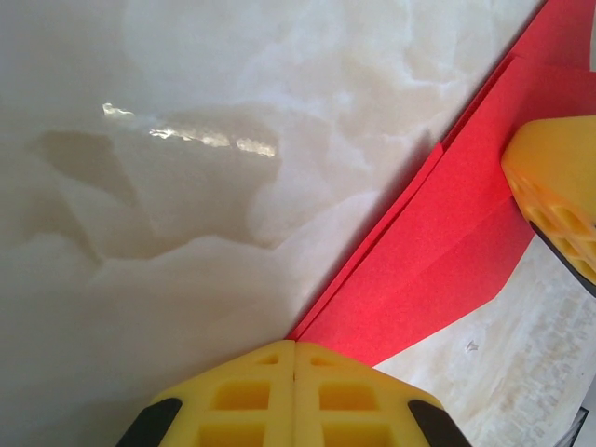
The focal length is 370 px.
Fingertips to the red paper at column 443, row 250, what's the distance, in meters?
Answer: about 0.065 metres
